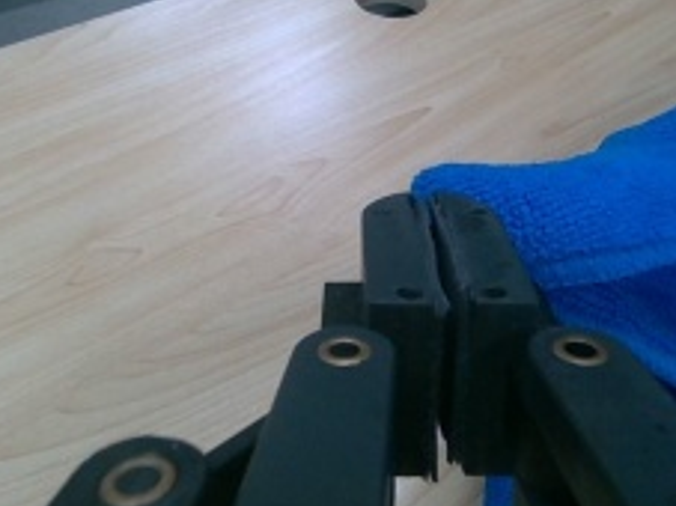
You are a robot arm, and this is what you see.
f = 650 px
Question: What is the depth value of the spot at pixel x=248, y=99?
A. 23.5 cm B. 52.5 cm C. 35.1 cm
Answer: C.

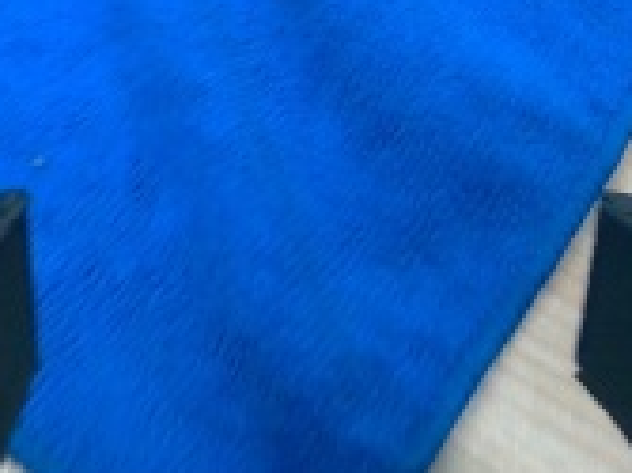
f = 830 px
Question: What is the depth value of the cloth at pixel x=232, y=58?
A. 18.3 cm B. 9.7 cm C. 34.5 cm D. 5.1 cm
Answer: A.

